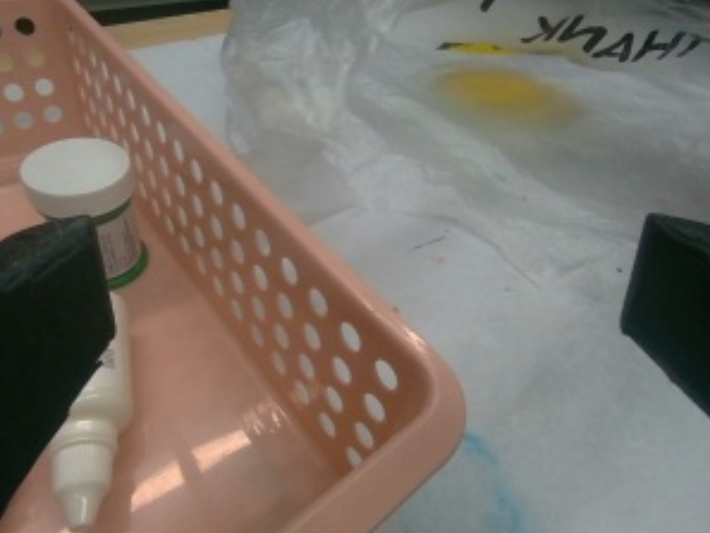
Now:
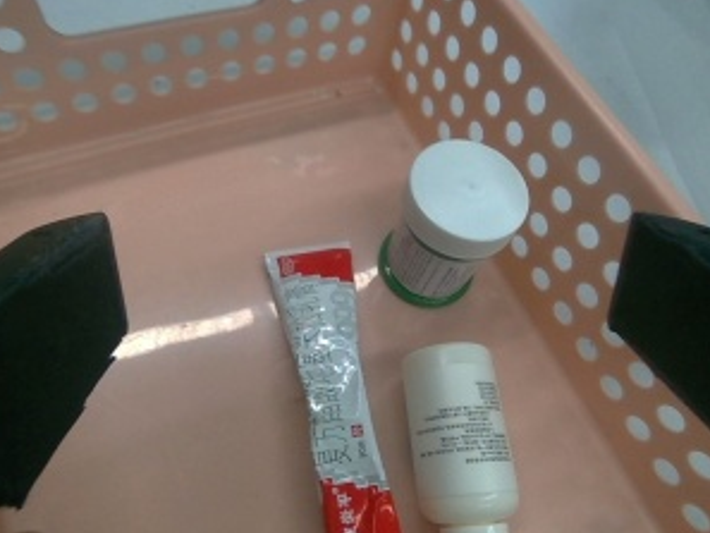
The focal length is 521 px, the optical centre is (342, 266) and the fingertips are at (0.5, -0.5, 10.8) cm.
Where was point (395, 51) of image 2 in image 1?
[85, 114]
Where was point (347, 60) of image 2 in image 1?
[49, 128]
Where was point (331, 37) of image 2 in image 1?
[21, 107]
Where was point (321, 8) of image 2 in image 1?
[0, 81]
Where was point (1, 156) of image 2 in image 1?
out of view
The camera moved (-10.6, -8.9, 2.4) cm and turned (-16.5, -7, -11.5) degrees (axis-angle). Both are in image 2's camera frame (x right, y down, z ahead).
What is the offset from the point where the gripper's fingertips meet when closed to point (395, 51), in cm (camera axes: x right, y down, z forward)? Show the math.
Match in image 1: (85, 114)
Lens distortion: small
With the camera's turn undone = (85, 114) rotated by (16.5, 7, 11.5) degrees = (182, -105)
Disparity in x = 182 - 395 = -213 px
Pixels from centre = 182 - 342 = -160 px
Depth = (focal length * move right - pixels from centre * move ahead) / disparity = (521 * (-10.6) - (-160) * 2.4) / (-213) = (-5522.6 - (-384)) / (-213) = -5138.6 / (-213) = 24.1 cm
Right of the camera = (x - centre x) * depth / focal length = (395 - 342) * 24.1 / 521 = 2.5 cm
Down from the camera = (y - centre y) * depth / focal length = (51 - 266) * 24.1 / 521 = -9.9 cm
From the fingertips = (right, down, depth) - fingertips = (2.5, -9.9, 24.1) - (0.5, -0.5, 10.8) = (2.0, -9.4, 13.3) cm
Between the fingers? no
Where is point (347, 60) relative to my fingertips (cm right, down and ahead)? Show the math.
Match in image 1: (49, 128)
Lens distortion: small
With the camera's turn undone = (49, 128) rotated by (16.5, 7, 11.5) degrees = (144, -93)
Disparity in x = 144 - 347 = -203 px
Pixels from centre = 144 - 342 = -198 px
Depth = (focal length * move right - pixels from centre * move ahead) / disparity = (521 * (-10.6) - (-198) * 2.4) / (-203) = (-5522.6 - (-475.2)) / (-203) = -5047.4 / (-203) = 24.9 cm
Right of the camera = (x - centre x) * depth / focal length = (347 - 342) * 24.9 / 521 = 0.2 cm
Down from the camera = (y - centre y) * depth / focal length = (60 - 266) * 24.9 / 521 = -9.8 cm
From the fingertips = (right, down, depth) - fingertips = (0.2, -9.8, 24.9) - (0.5, -0.5, 10.8) = (-0.3, -9.3, 14.1) cm
Between the fingers? no
